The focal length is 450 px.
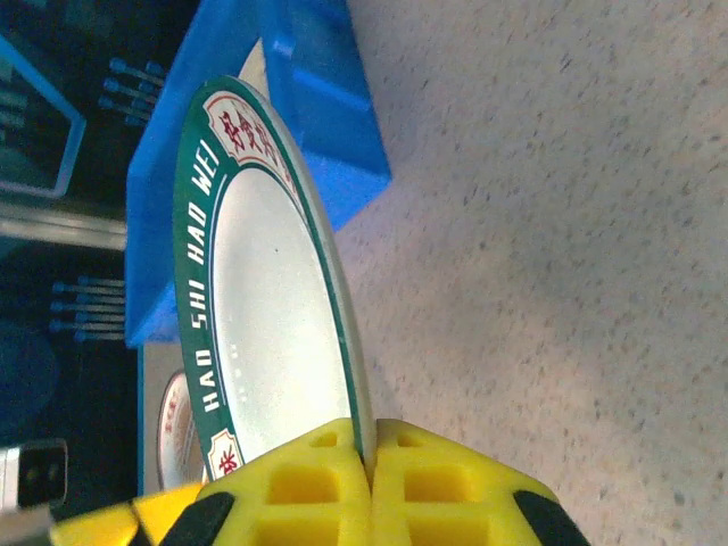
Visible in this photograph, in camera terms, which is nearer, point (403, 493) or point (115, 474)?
point (403, 493)

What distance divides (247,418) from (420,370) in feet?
0.430

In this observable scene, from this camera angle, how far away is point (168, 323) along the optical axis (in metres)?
0.456

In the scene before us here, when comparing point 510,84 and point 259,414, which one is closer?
point 259,414

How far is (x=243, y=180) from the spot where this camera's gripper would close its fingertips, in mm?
93

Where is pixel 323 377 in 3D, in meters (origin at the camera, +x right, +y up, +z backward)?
(-0.012, -0.029, -0.131)

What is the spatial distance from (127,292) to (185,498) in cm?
25.3

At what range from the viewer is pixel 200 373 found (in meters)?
0.197

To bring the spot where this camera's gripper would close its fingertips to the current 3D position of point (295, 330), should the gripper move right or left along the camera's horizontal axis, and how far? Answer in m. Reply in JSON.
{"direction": "left", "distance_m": 0.024}

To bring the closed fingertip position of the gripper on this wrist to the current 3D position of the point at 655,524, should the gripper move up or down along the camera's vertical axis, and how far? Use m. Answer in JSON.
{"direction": "down", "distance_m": 0.064}

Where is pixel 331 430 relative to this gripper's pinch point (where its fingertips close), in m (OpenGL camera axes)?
(-0.008, 0.006, 0.010)

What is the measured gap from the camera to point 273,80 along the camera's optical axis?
26.7 cm

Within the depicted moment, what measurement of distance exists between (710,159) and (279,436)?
19.8 centimetres

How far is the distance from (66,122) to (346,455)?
75.4cm

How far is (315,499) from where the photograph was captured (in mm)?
72

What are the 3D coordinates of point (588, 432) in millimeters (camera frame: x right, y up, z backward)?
(101, -70, -199)

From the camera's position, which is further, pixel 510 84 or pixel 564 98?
pixel 510 84

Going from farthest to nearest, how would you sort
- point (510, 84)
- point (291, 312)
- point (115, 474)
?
point (115, 474)
point (510, 84)
point (291, 312)

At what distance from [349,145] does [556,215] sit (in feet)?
0.472

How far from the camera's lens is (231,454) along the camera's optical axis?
0.186 m

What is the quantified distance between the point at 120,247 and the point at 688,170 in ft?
3.148

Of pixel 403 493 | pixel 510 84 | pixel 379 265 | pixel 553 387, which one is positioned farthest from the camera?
pixel 379 265

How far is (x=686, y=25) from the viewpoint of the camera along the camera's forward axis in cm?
18.6

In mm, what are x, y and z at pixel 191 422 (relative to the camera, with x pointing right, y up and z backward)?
(-219, -183, -558)

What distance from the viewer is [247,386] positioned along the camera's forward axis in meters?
0.177

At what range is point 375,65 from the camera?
34.9 cm

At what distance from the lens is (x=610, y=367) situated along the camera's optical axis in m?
0.195
